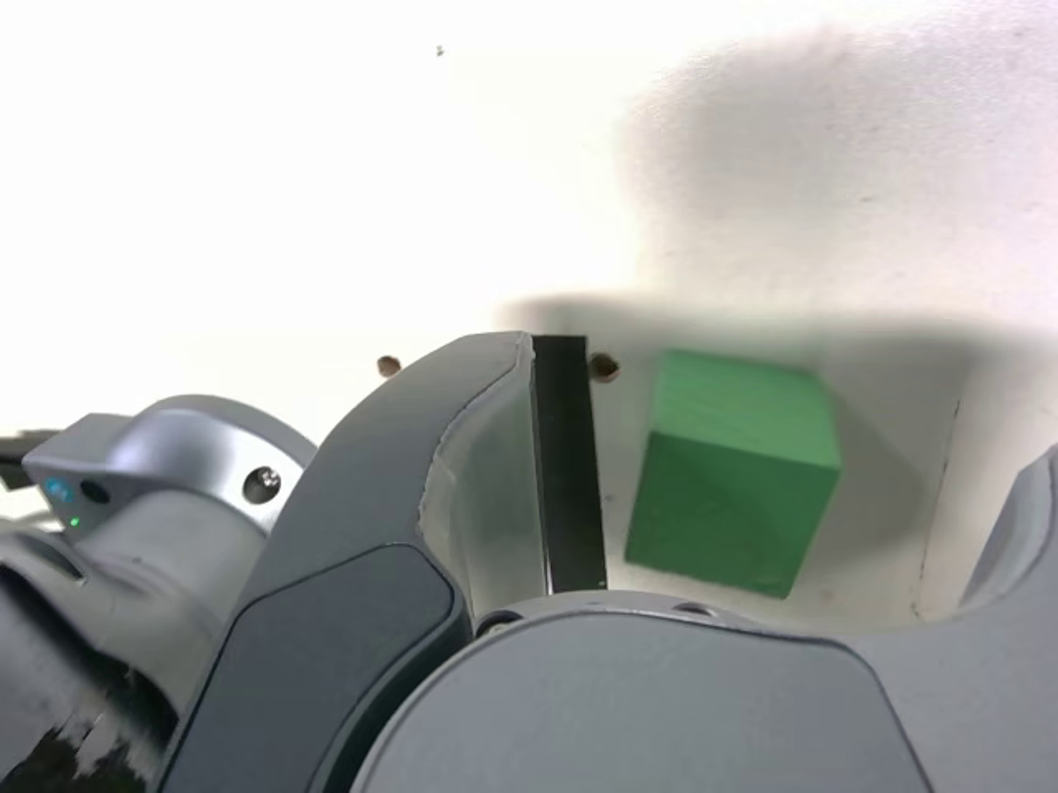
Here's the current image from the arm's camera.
Input: narrower than 0.7in, the green cube? Return a boolean.
Output: false
Input: Figure out the length of the green cube.
Output: approx. 2in
Input: How far is the green cube from where the picture was taken?
Output: approx. 5in
